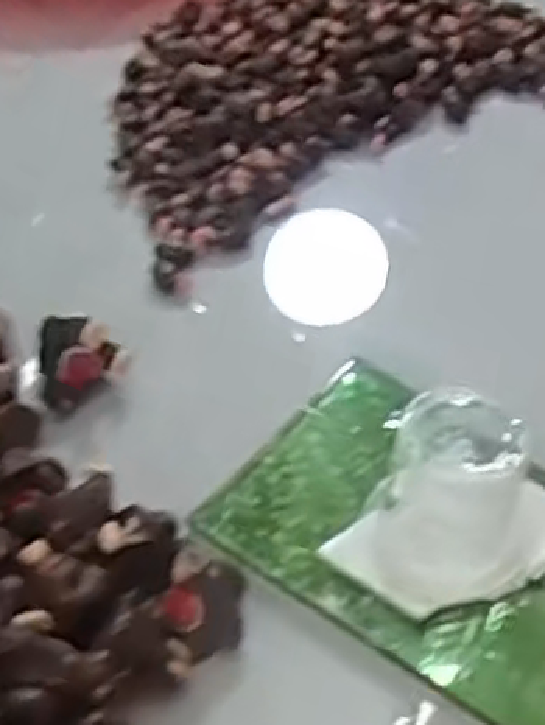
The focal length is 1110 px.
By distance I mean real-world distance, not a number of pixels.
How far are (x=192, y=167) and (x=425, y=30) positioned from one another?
0.097m

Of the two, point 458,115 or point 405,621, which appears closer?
point 405,621

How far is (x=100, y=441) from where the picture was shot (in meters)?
0.293

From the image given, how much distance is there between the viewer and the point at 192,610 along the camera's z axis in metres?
0.241

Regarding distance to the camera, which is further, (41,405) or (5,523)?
(41,405)

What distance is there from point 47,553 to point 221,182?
0.149m

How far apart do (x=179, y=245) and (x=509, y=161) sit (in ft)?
0.386

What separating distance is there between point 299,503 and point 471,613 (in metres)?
0.050

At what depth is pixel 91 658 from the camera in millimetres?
220

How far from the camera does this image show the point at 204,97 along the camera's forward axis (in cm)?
36.9

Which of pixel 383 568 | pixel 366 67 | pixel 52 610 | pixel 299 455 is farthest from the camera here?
pixel 366 67

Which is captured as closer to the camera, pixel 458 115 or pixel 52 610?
pixel 52 610

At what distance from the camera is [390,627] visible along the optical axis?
24.4 cm

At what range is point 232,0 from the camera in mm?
416

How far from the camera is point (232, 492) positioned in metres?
0.271

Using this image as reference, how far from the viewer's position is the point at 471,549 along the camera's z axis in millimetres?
256

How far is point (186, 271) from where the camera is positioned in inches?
12.93

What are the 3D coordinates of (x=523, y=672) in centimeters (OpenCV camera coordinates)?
(5.4, 6.7, 23.5)

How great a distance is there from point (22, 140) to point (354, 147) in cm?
11.0

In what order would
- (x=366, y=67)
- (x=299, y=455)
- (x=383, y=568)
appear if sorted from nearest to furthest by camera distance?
(x=383, y=568)
(x=299, y=455)
(x=366, y=67)

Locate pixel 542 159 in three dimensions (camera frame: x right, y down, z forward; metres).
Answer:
(0.089, -0.066, 0.378)

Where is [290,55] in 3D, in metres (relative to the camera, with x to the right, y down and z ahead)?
(0.006, -0.100, 0.377)
